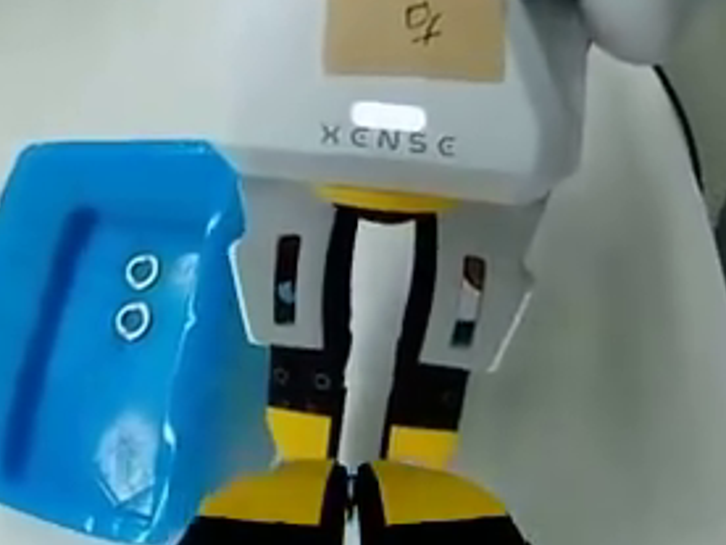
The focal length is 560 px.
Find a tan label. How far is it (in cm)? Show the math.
Pixel: (393, 25)
Edges: (327, 23), (503, 30)
Apparent size = sqrt((503 - 327)**2 + (30 - 23)**2) = 176 px
Actual size ~ 2.5 cm
Depth = focal length * actual size / apparent size = 560 * 2.5 / 176 = 8.0 cm
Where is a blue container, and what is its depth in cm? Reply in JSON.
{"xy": [93, 430], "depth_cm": 21.8}
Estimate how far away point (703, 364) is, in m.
0.22
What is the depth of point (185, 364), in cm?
18.8
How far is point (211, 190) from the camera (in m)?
0.26
